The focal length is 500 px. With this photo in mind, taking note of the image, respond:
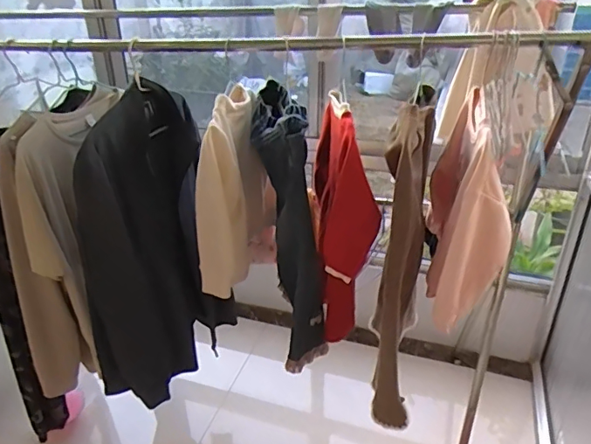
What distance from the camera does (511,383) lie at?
2.470 meters

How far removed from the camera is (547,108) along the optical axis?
1.220m

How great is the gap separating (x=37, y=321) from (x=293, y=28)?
108.4cm

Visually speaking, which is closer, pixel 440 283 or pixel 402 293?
pixel 440 283

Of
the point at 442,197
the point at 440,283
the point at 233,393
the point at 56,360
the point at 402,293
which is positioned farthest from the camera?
the point at 233,393

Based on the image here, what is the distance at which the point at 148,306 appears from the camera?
1266 millimetres

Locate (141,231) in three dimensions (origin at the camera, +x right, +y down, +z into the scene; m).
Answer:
(-0.373, 0.022, 1.200)

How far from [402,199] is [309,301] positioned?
33.7 centimetres

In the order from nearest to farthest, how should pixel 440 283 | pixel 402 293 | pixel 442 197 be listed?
pixel 440 283
pixel 402 293
pixel 442 197

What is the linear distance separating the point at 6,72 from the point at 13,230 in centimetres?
136.8

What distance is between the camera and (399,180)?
0.933 m

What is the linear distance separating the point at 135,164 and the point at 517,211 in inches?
36.18

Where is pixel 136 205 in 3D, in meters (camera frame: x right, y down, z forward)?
(-0.374, -0.038, 1.162)

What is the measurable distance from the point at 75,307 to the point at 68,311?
0.101 metres

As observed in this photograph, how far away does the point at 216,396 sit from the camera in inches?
76.71

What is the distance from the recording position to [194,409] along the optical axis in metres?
1.951

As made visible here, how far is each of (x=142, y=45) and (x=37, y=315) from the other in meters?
0.790

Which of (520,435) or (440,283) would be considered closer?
(440,283)

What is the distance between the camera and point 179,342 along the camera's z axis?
1.349 metres

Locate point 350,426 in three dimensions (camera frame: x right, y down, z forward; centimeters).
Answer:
(26.7, 99.6, 248.2)

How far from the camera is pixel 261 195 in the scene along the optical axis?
1.309 metres

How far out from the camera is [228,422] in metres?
2.021

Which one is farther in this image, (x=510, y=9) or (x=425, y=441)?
(x=425, y=441)
